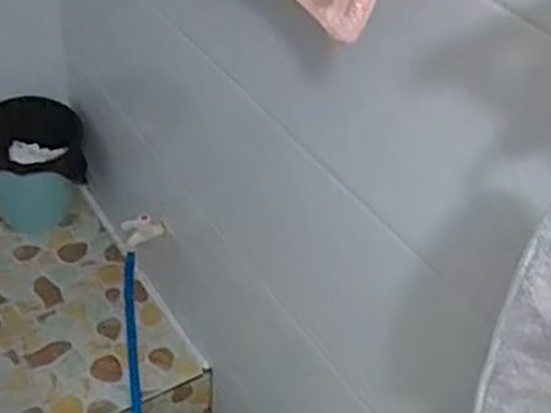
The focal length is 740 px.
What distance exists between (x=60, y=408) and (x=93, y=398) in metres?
0.07

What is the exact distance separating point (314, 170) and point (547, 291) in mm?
1140

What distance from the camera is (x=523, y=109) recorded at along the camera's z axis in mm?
631

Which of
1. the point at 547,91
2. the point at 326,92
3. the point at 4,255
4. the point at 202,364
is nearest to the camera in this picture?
the point at 547,91

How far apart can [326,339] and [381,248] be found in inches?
9.77

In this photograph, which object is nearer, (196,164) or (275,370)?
(275,370)

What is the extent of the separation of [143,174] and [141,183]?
2.7 centimetres

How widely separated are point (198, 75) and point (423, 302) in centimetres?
70.0

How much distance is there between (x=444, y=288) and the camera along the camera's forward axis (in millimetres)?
1578

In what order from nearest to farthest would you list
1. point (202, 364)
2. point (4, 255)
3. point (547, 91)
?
1. point (547, 91)
2. point (202, 364)
3. point (4, 255)

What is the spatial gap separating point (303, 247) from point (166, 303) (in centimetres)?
34.4

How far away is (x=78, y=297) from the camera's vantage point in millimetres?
1682

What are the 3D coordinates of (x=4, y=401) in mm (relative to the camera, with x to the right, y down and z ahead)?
(-536, 385, 1457)

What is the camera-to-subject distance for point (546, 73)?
23.74 inches

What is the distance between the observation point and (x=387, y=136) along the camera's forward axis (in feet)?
4.68

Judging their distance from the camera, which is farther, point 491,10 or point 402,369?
point 402,369

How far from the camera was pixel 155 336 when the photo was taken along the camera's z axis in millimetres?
1632

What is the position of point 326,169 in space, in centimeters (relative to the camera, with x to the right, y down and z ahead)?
(10.7, -7.8, 155.4)

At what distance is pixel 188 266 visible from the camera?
5.550 ft

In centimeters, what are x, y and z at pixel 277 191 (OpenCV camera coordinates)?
(0.5, -3.4, 161.3)

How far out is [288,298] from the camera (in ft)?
5.50

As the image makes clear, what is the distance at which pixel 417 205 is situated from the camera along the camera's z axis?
151.6 cm

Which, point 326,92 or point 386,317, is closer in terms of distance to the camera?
point 326,92
